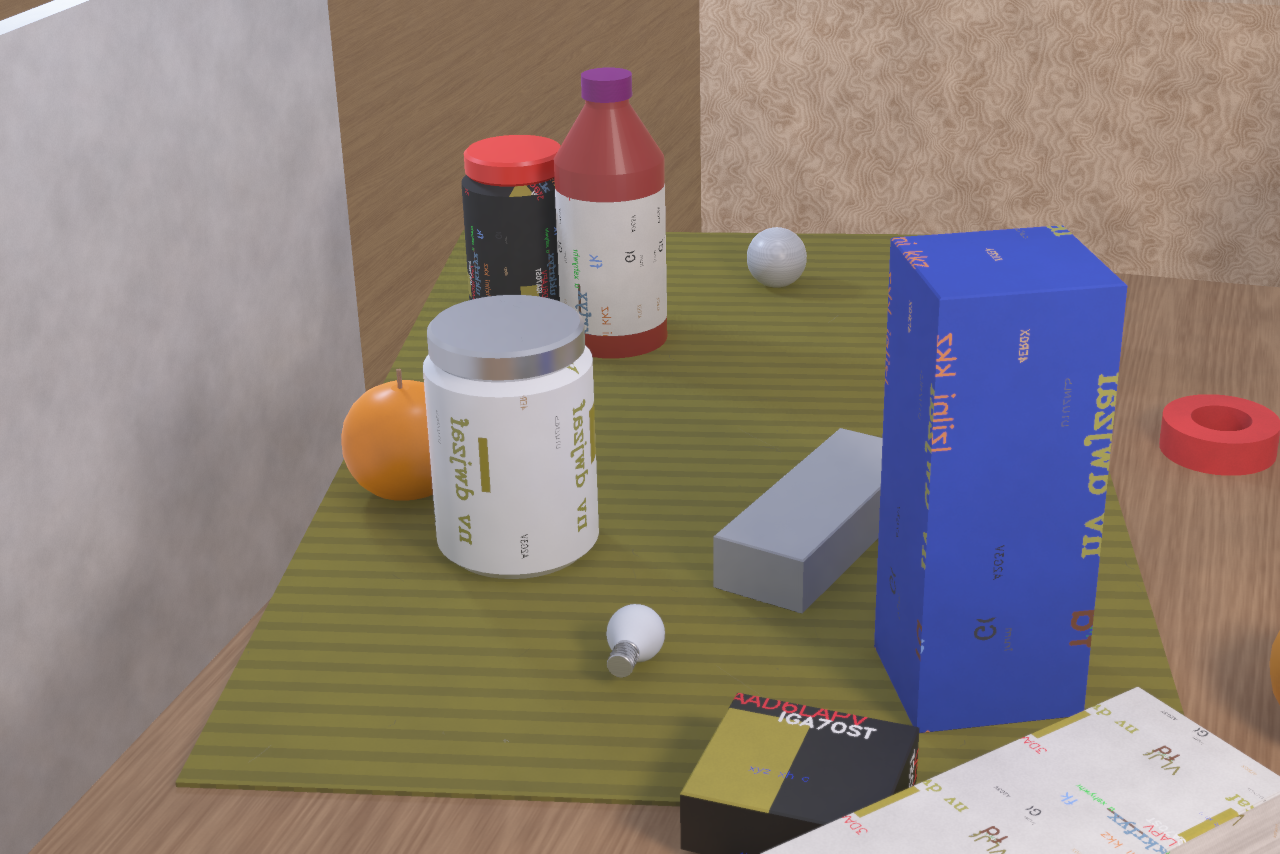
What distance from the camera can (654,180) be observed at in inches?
42.26

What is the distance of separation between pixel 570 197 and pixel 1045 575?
0.446 m

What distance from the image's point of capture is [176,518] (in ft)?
3.981

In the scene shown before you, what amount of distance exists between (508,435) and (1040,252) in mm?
261

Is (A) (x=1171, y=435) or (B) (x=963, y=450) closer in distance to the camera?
(B) (x=963, y=450)

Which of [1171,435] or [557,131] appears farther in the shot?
[557,131]

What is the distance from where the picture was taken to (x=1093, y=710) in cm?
64.5

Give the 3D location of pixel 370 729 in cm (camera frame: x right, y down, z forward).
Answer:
(-11.4, 12.8, 76.5)

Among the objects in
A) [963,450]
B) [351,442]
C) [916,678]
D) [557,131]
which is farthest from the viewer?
[557,131]

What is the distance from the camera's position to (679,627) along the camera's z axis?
832mm

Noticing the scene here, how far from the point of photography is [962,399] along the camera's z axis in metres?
0.687

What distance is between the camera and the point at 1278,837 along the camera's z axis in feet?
2.003

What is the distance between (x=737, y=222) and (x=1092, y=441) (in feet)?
2.902

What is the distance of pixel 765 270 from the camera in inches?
46.74

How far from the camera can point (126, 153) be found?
3.637 ft

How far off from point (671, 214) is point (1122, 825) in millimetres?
3189

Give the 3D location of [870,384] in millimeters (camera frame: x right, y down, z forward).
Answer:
(136, -25, 1066)
